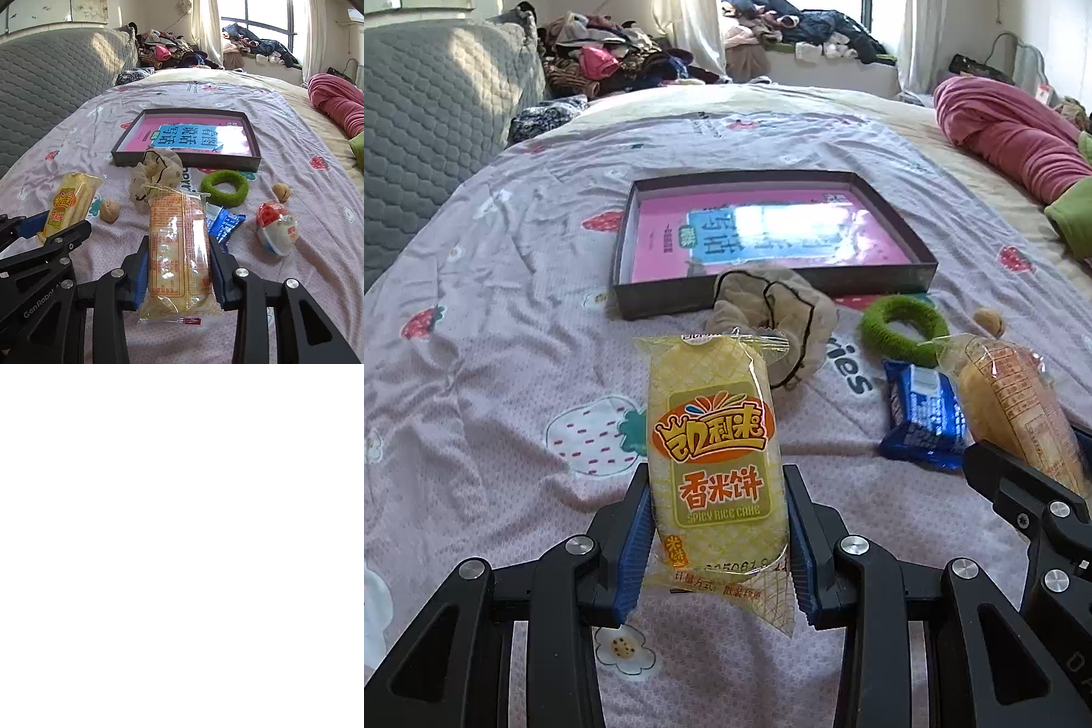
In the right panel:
Less than 0.05 m between the lens and the spot at (1020,478)? Answer yes or no. Answer: no
Find the distance between the spot at (806,668) and the camera. Answer: 0.129 m
Guess how far the yellow rice cake pack near (711,447) is from the lens. Answer: 0.106 m
If you measured from the camera, how much farther would the spot at (991,120) be than the dark shallow box near (677,235)? Answer: 0.216 m
I need to know: is the spot at (861,326) over 0.19 m from the camera? Answer yes or no. Answer: yes
